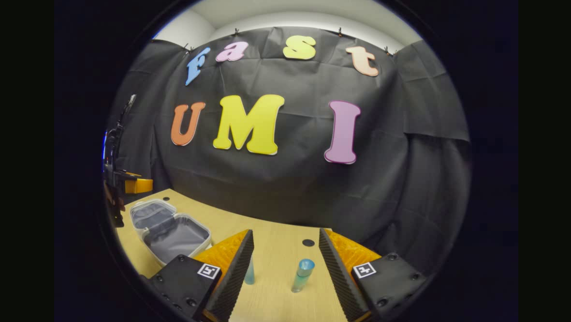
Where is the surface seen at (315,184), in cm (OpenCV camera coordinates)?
(14.4, 12.9, 71.7)

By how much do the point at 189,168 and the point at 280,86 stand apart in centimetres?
75.7

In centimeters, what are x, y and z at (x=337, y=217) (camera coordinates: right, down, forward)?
(27.9, 34.0, 73.1)

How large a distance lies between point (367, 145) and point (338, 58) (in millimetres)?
646

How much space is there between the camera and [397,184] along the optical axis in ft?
2.448

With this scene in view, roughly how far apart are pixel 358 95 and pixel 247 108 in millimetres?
601

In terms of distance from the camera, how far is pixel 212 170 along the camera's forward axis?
0.768 metres

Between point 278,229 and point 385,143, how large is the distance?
2.536 ft

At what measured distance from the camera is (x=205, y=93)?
80.2 centimetres

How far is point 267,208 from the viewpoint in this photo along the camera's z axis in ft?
2.457

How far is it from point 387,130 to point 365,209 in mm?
522

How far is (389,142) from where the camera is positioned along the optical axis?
722 mm

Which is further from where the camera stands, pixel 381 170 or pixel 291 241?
pixel 381 170

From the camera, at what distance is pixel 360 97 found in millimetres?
691

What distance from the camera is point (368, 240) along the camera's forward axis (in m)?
0.756

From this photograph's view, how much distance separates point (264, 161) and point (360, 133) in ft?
1.645

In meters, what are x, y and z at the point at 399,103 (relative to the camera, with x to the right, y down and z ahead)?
(0.741, -0.442, 0.726)

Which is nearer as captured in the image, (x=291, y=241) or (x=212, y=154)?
(x=291, y=241)

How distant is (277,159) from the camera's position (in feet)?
2.357

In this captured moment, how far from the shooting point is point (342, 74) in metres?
0.707

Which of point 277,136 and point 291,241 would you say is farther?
point 277,136
